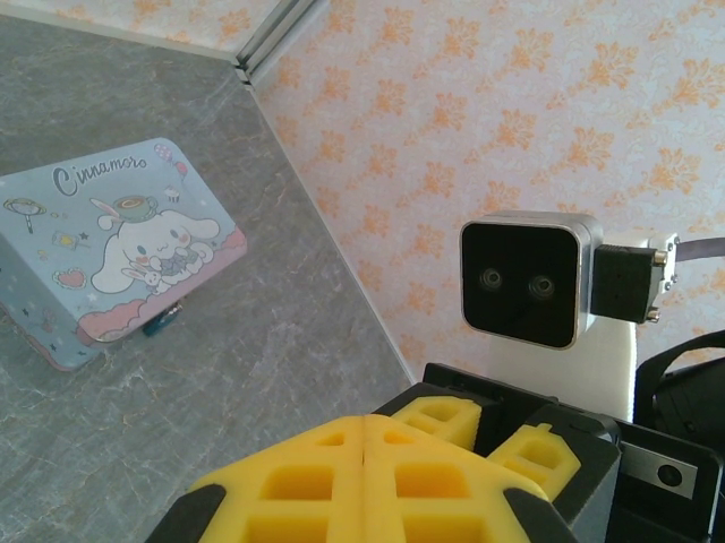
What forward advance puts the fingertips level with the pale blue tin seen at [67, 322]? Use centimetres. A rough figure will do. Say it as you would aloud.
Seventeen centimetres

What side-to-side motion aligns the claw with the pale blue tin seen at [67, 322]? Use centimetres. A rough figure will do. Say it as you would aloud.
Nineteen centimetres left

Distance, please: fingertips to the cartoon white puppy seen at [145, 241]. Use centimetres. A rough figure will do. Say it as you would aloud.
Thirty-one centimetres

